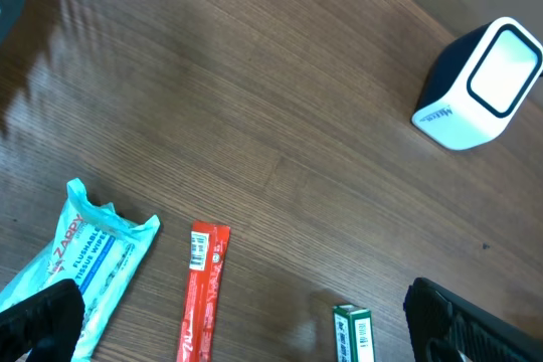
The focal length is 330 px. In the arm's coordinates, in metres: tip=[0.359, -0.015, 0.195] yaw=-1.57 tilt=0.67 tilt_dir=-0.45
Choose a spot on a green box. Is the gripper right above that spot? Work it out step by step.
Green box: pixel (353, 322)
Spot straight below the gripper: (167, 248)
Offset right in the image ≈ 0.172 m
Offset up in the image ≈ -0.068 m
Image right, in the arm's axes = (cos(yaw), sin(yaw)) = (cos(-1.57), sin(-1.57)) = (0.001, -1.000)
Image up, in the arm's axes = (-sin(yaw), cos(yaw)) = (1.000, 0.001)
Move = offset right × image right + offset up × image up = 0.172 × (0.001, -1.000) + (-0.068) × (1.000, 0.001) = (-0.068, -0.172) m
Target = tip + move = (0.359, -0.015) + (-0.068, -0.172) = (0.291, -0.187) m
Length of the move = √((-0.068)² + (-0.172)²) = 0.185 m
Lined up (within 0.02 m)? 0.185 ≥ 0.02, so no
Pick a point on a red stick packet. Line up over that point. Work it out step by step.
Red stick packet: pixel (210, 235)
Spot straight below the gripper: (167, 248)
Offset right in the image ≈ 0.037 m
Offset up in the image ≈ 0.012 m
Image right, in the arm's axes = (cos(yaw), sin(yaw)) = (cos(-1.57), sin(-1.57)) = (0.001, -1.000)
Image up, in the arm's axes = (-sin(yaw), cos(yaw)) = (1.000, 0.001)
Move = offset right × image right + offset up × image up = 0.037 × (0.001, -1.000) + 0.012 × (1.000, 0.001) = (0.012, -0.037) m
Target = tip + move = (0.359, -0.015) + (0.012, -0.037) = (0.371, -0.052) m
Length of the move = √(0.012² + (-0.037)²) = 0.039 m
Lined up before moving (within 0.02 m)? 0.039 ≥ 0.02, so no
